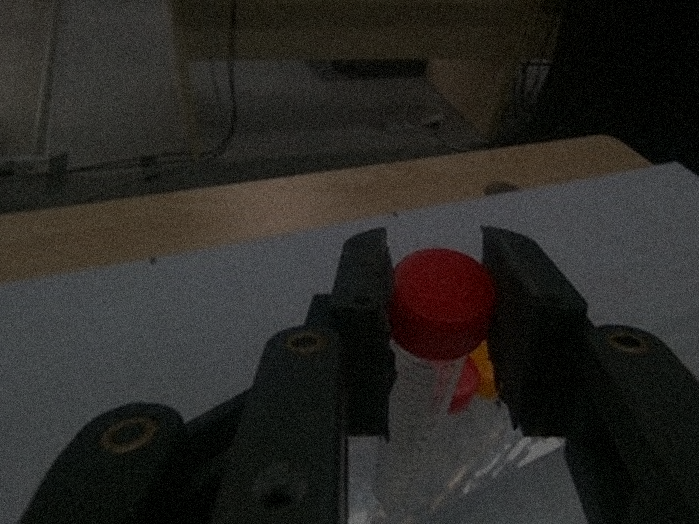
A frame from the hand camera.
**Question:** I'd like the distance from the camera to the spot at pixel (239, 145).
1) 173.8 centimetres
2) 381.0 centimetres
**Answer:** 1

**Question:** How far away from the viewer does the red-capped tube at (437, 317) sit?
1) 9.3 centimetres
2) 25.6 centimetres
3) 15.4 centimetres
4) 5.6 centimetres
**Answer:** 1

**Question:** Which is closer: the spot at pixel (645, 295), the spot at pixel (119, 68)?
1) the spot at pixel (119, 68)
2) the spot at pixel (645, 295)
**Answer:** 2

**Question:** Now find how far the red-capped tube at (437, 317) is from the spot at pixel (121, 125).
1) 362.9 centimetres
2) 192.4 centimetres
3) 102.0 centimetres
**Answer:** 2

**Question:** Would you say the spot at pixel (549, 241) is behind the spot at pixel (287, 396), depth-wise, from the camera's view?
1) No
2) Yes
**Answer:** 2

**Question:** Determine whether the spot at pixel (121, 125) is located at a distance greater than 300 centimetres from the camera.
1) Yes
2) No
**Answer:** 2

